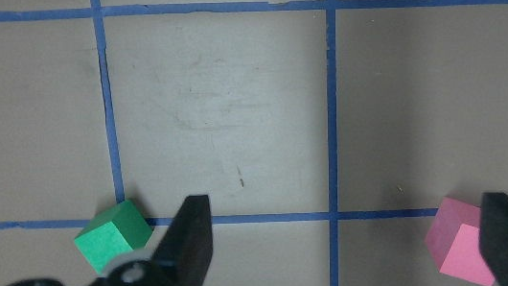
Q: how to center the jaws on the green cube at pixel <112, 235>? left or right, up or down, how much
A: Left: 22.3 centimetres, down: 16.6 centimetres
Q: How far are the tips of the gripper jaws from the pink cube at pixel <461, 239>?
A: Roughly 34.4 centimetres
Q: Going 11 centimetres along the direction the fingers point: short of the green cube at pixel <112, 235> still?
A: Yes
